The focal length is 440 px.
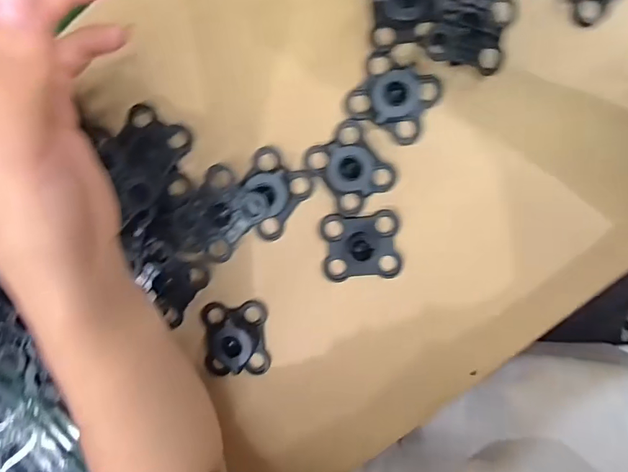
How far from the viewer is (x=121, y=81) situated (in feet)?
1.065

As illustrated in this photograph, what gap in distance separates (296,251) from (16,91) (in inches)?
8.69

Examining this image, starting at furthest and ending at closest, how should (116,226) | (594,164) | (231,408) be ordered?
(231,408)
(594,164)
(116,226)

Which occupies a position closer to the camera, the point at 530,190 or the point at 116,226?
the point at 116,226

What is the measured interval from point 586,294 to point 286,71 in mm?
278

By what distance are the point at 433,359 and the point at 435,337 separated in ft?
0.059

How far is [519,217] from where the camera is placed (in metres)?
0.325

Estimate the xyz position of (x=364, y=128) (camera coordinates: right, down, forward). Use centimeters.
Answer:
(3.7, -7.9, 32.2)

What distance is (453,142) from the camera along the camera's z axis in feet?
1.052

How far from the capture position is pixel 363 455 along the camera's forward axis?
14.59 inches

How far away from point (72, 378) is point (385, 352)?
0.221m

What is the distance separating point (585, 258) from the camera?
321 mm

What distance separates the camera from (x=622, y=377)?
27.7cm

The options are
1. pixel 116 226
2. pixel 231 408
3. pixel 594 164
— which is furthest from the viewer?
pixel 231 408

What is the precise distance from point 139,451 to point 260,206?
170 millimetres

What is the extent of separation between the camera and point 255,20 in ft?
1.076

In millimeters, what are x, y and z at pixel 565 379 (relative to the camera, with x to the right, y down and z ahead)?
(174, 99, 303)

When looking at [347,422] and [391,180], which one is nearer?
[391,180]

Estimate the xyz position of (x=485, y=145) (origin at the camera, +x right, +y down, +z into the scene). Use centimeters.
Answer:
(12.5, -6.6, 31.9)

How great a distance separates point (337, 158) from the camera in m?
0.308

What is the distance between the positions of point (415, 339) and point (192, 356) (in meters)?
0.179

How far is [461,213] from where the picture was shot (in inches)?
12.97

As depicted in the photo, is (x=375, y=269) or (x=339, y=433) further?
(x=339, y=433)
